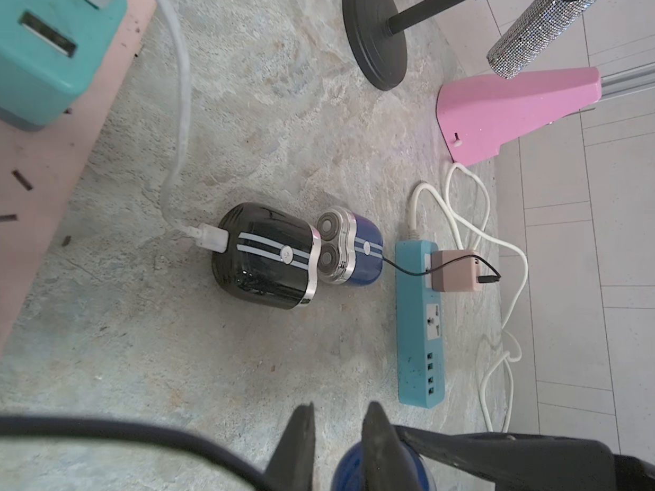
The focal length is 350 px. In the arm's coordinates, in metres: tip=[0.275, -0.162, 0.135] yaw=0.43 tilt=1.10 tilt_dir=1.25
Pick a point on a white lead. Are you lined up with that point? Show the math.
White lead: pixel (185, 91)
Spot straight below the gripper: (135, 371)
Gap right in the image ~ 0.002 m
Gap up in the image ~ 0.130 m
Image right, in the arm's axes = (cos(yaw), sin(yaw)) = (cos(0.43), sin(0.43)) = (0.909, 0.417)
Image up, in the arm's axes = (-sin(yaw), cos(yaw)) = (-0.417, 0.909)
Move = gap right * image right + gap up * image up = 0.002 * (0.909, 0.417) + 0.130 * (-0.417, 0.909) = (-0.052, 0.119) m
Goal = tip + move = (0.275, -0.162) + (-0.052, 0.119) = (0.223, -0.043) m
Length of the move = sqrt((-0.052)**2 + 0.119**2) = 0.130 m
Lined up (within 0.02 m)? 0.130 >= 0.02, so no
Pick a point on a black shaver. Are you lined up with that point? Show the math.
Black shaver: pixel (265, 260)
Spot straight below the gripper: (135, 371)
Gap right in the image ~ 0.054 m
Gap up in the image ~ 0.050 m
Image right, in the arm's axes = (cos(yaw), sin(yaw)) = (cos(0.43), sin(0.43)) = (0.909, 0.417)
Image up, in the arm's axes = (-sin(yaw), cos(yaw)) = (-0.417, 0.909)
Move = gap right * image right + gap up * image up = 0.054 * (0.909, 0.417) + 0.050 * (-0.417, 0.909) = (0.028, 0.068) m
Goal = tip + move = (0.275, -0.162) + (0.028, 0.068) = (0.303, -0.094) m
Length of the move = sqrt(0.028**2 + 0.068**2) = 0.074 m
Lined up (within 0.02 m)? 0.074 >= 0.02, so no
